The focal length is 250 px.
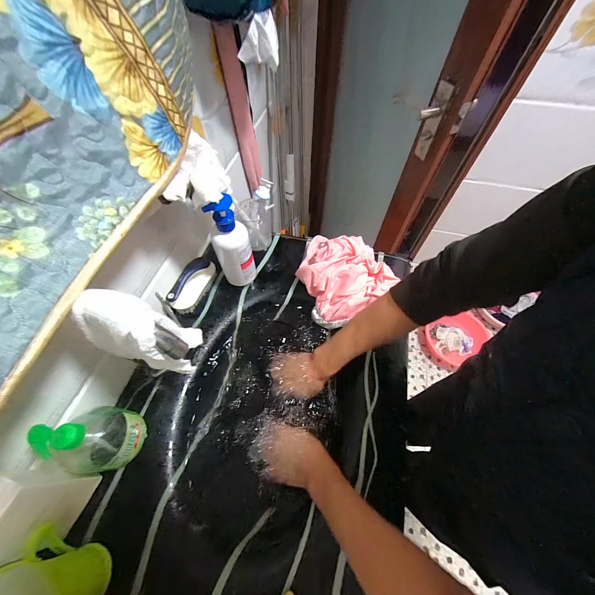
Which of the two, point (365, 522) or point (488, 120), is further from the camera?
point (488, 120)

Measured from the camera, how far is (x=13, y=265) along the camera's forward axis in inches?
9.26

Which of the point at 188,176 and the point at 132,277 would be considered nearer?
the point at 188,176

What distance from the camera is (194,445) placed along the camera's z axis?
44.1 cm

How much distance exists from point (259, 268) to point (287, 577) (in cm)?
55.0

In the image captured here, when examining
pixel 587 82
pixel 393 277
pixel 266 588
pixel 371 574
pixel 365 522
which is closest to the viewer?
pixel 371 574

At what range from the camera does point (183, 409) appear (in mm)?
462

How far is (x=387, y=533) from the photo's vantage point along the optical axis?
301 mm

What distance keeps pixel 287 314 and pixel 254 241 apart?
0.198 meters

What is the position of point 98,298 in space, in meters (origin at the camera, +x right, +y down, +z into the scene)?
(-0.217, 0.001, 0.274)

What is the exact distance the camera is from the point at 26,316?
0.237 m

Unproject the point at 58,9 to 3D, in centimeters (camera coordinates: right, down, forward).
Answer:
(-22.5, -27.1, 23.6)

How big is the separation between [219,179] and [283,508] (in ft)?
1.859

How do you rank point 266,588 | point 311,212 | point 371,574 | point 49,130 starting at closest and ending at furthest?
point 49,130
point 371,574
point 266,588
point 311,212

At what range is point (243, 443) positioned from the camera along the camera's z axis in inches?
17.48

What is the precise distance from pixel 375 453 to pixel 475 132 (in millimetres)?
1181

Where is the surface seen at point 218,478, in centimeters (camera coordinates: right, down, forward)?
(-13.4, 30.5, 42.4)

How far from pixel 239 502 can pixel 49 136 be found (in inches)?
21.51

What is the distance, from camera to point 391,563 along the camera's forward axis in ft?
0.910

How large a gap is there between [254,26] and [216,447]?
29.30 inches

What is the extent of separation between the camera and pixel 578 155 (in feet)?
3.553

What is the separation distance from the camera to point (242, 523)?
0.401 meters

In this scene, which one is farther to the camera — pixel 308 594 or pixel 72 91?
pixel 308 594
